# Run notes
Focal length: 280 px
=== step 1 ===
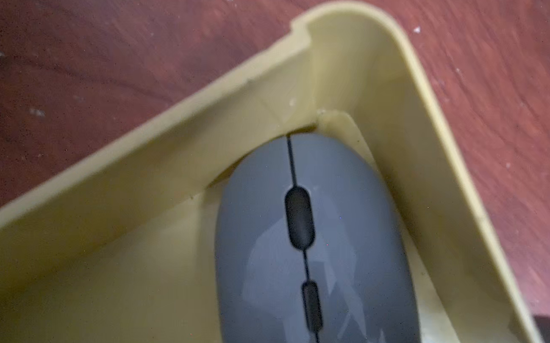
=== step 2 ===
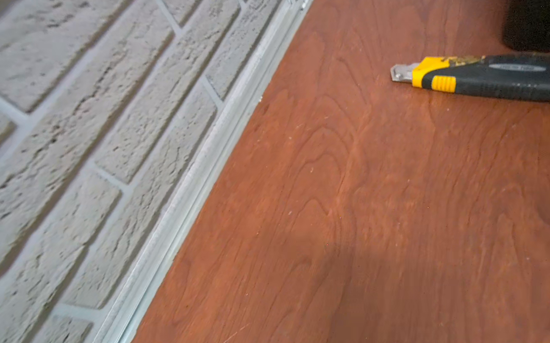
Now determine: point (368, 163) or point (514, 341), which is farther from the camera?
point (368, 163)
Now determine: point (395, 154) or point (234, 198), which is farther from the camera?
point (234, 198)
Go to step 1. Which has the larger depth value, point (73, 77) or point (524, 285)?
point (73, 77)
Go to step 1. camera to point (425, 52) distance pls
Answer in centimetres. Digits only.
10.9
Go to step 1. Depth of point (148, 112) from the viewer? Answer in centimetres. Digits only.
13.2
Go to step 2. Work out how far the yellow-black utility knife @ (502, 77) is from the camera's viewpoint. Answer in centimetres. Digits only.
20.9
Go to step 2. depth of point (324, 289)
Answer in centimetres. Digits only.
19.4
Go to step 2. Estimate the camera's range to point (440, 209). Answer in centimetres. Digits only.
19.1
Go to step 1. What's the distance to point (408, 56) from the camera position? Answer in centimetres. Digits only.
6.5
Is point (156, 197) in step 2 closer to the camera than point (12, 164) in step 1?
Nope
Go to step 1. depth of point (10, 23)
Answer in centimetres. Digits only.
14.8
